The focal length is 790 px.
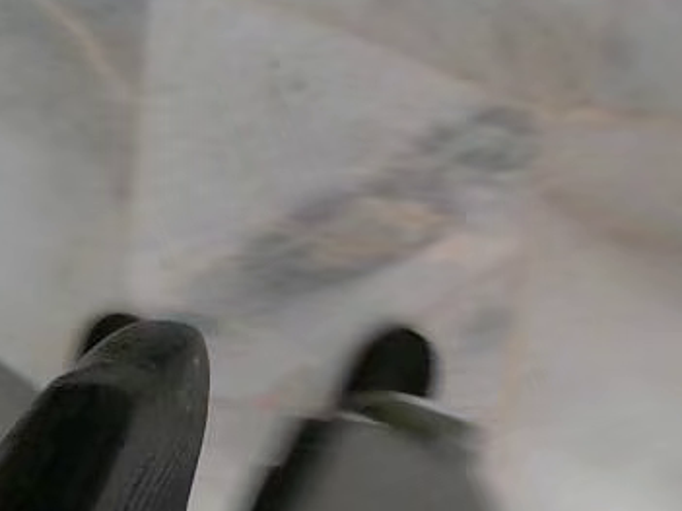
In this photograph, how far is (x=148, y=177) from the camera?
2.137 ft

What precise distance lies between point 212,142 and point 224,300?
129mm

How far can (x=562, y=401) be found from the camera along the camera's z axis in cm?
62.5

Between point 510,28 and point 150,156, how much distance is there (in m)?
0.309

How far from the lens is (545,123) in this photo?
63.4 cm

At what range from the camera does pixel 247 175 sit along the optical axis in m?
0.646

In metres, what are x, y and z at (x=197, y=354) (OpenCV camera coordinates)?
(-0.018, 0.013, 0.099)

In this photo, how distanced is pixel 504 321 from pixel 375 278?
0.355 ft

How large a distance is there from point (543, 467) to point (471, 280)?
160 mm

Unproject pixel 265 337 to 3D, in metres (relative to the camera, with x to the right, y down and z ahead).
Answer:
(-0.062, 0.067, 0.640)

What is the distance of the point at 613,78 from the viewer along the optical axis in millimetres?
633

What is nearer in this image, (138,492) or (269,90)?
(138,492)

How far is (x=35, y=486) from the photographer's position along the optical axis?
0.201 ft

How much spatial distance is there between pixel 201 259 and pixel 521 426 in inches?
11.52

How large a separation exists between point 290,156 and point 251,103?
0.054 m

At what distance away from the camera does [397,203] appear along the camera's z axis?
0.638 metres

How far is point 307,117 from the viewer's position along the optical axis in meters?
0.644

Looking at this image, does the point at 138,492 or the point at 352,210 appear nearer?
the point at 138,492

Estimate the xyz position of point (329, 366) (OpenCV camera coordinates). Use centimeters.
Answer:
(-1.0, 9.1, 63.6)

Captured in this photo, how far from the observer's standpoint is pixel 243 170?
0.647m

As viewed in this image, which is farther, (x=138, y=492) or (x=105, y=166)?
(x=105, y=166)
